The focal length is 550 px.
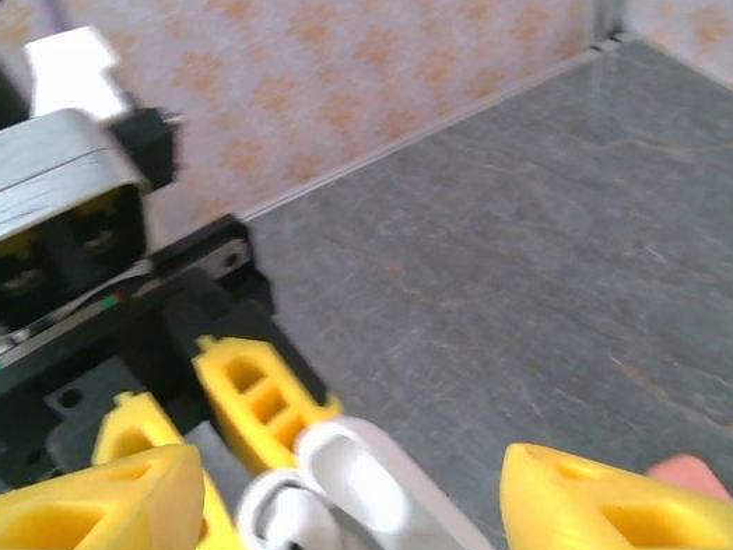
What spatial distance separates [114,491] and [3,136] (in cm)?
7.6

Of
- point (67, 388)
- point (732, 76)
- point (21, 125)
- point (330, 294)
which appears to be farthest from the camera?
point (732, 76)

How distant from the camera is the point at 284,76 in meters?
0.66

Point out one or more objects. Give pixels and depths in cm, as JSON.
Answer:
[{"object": "case", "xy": [386, 521], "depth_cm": 12.1}, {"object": "seated earbud", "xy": [295, 540], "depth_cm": 12.0}]

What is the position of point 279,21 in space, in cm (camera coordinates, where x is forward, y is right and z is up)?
(60.8, -9.9, 28.7)

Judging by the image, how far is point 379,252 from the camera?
0.59 metres

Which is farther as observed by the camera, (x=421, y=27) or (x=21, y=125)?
(x=421, y=27)

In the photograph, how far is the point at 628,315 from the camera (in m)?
0.48

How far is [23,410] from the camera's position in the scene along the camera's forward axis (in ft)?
0.49

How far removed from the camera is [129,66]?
0.58 metres

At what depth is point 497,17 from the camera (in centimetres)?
71.5

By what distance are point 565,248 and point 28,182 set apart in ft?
1.67

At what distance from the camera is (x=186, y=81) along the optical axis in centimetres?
61.3

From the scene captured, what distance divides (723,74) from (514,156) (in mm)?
263

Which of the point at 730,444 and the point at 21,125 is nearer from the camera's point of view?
the point at 21,125

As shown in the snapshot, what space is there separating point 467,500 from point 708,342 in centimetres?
23.5

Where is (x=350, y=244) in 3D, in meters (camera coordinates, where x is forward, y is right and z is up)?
(0.611, -0.018, 0.035)

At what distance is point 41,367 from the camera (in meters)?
0.15
